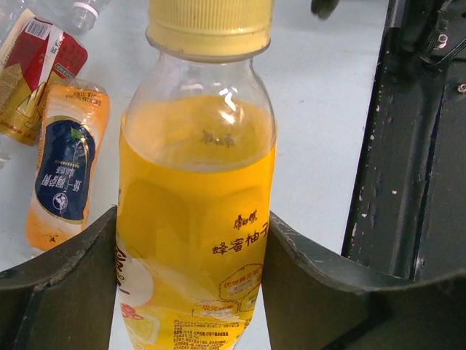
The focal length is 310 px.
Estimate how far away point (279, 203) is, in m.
0.34
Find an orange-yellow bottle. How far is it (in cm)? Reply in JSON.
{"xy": [194, 168], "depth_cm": 8.9}
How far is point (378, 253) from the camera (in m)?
0.31
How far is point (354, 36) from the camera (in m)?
0.36
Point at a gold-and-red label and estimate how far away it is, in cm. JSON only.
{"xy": [25, 73], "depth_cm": 34.7}
